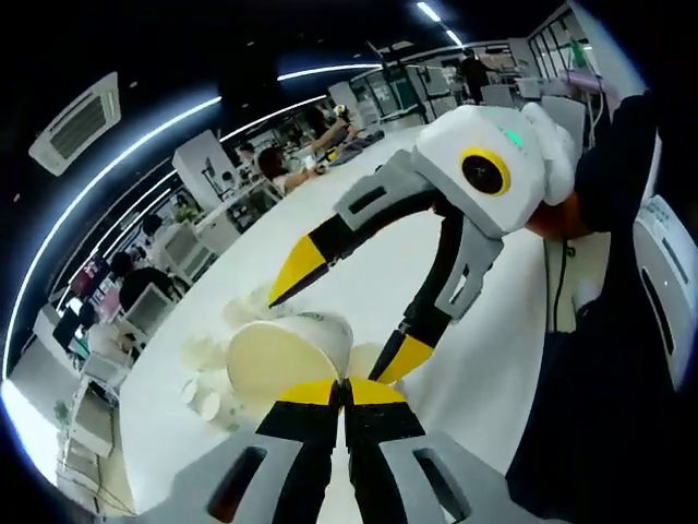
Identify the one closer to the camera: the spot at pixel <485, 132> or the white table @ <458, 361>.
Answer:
The spot at pixel <485, 132> is nearer the lens.
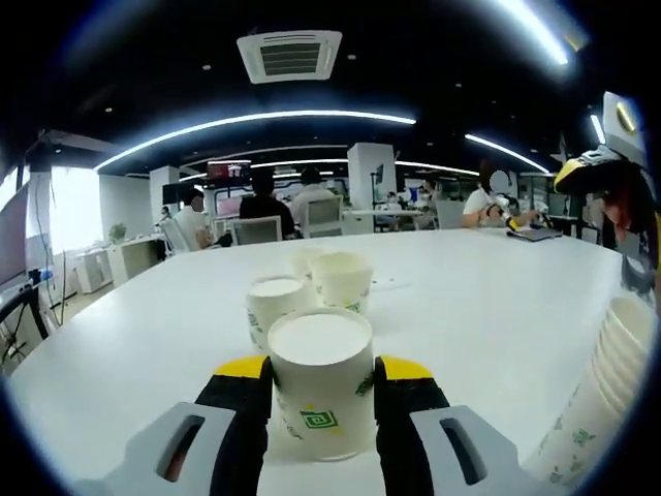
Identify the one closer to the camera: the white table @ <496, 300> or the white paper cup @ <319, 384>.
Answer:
The white paper cup is nearer the lens.
